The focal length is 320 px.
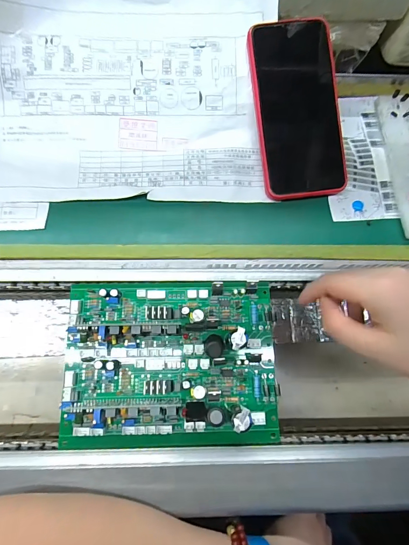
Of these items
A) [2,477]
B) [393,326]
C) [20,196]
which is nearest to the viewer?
[393,326]

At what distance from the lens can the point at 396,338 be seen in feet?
0.663

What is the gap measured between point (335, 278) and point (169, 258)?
138mm

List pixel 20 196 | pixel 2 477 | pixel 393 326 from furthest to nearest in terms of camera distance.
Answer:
pixel 20 196 → pixel 2 477 → pixel 393 326

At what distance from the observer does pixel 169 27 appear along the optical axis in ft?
1.021

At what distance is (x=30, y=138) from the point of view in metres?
0.310

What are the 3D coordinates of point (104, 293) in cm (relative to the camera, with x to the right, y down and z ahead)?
(-8.6, 1.8, 27.8)

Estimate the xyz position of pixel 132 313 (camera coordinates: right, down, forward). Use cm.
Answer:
(-6.4, 3.6, 28.8)

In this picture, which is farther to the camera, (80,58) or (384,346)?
(80,58)

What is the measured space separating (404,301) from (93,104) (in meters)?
0.311

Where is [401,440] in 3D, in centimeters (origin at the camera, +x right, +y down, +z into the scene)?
(16.7, 14.2, 27.4)

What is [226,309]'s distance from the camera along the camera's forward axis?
291 mm

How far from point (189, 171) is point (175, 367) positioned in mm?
182

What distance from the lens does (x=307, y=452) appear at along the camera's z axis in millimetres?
264

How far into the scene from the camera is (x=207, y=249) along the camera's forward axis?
0.292 metres

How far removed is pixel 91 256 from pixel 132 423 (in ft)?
0.468

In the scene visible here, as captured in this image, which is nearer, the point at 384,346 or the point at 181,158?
the point at 384,346

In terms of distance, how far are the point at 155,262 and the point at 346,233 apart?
0.587 feet

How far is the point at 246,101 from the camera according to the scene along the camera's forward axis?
312 millimetres

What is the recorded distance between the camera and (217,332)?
28.7 cm

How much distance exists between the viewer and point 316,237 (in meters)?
0.302

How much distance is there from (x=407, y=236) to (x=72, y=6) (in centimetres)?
37.7
